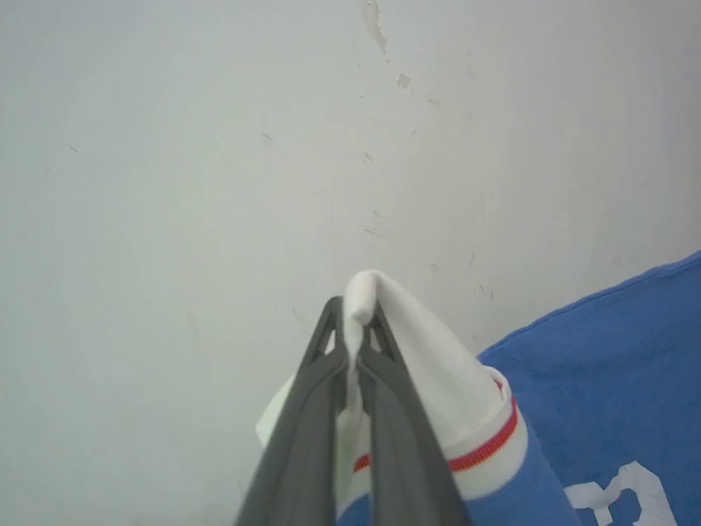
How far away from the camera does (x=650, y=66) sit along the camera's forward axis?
50.7cm

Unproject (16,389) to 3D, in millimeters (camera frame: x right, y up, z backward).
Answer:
(-384, -146, -415)

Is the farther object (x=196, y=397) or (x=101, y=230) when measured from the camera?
(x=196, y=397)

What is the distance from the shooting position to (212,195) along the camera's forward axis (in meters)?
0.420

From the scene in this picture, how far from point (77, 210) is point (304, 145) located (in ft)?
0.848

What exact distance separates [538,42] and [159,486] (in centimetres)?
78.9

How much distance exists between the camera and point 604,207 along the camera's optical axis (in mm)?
536

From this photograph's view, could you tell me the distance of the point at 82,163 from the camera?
15.26 inches

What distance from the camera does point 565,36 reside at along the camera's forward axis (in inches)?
18.92

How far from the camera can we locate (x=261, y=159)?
425mm

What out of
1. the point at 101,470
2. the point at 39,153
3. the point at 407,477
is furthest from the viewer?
the point at 101,470

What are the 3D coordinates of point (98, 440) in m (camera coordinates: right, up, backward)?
(-0.311, -0.220, -0.451)

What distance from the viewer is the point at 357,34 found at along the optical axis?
428mm

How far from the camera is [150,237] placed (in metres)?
0.412

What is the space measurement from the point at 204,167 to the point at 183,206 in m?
0.050

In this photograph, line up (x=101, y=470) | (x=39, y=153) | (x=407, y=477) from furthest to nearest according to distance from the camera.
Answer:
(x=101, y=470) → (x=39, y=153) → (x=407, y=477)

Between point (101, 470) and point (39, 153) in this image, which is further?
point (101, 470)

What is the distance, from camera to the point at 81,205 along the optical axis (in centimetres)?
39.3

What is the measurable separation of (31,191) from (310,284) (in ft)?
1.035

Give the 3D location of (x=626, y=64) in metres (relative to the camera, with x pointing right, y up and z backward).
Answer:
(0.412, 0.297, -0.503)

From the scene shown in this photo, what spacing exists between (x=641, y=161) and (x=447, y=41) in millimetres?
366

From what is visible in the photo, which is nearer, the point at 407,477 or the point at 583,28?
the point at 407,477

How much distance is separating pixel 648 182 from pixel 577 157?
0.489 ft
